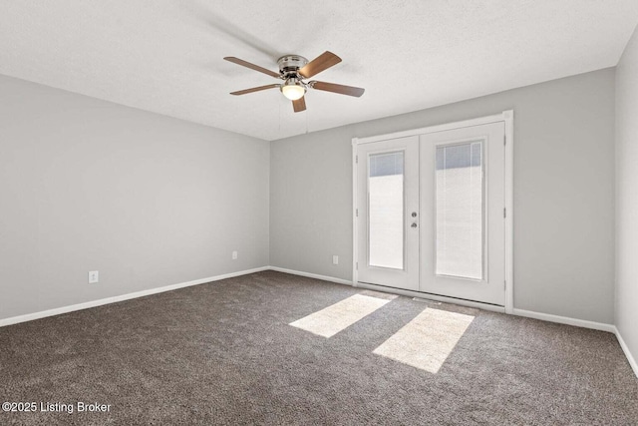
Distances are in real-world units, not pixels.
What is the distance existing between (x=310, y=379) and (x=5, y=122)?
362cm

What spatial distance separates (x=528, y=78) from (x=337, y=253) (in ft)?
10.2

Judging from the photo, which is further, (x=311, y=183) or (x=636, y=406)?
(x=311, y=183)

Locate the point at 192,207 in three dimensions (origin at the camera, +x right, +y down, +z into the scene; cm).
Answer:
(-183, -9, 450)

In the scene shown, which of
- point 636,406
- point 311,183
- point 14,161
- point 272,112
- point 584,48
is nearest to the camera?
point 636,406

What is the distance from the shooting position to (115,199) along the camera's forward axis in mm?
3691

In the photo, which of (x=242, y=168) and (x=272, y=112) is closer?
(x=272, y=112)

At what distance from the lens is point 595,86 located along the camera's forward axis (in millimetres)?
2811

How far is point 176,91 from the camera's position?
3.33 metres

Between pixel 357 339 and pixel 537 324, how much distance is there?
1790mm

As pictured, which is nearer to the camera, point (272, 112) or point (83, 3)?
point (83, 3)

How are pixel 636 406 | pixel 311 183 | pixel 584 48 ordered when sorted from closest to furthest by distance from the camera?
pixel 636 406 → pixel 584 48 → pixel 311 183

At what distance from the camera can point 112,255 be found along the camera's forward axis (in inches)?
144

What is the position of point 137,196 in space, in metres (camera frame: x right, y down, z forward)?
(-2.28, -0.21, 3.90)

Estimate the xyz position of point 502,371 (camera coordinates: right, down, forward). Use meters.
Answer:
(1.25, 1.08, 2.11)

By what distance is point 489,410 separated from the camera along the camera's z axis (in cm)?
170

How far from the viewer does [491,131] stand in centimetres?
337

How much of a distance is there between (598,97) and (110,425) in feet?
14.2

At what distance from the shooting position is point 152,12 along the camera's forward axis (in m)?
2.03

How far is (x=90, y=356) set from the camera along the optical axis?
2.29 meters

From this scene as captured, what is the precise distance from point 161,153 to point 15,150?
143 cm

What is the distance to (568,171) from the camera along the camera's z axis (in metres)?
2.93

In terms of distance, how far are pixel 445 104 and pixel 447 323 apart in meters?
2.47
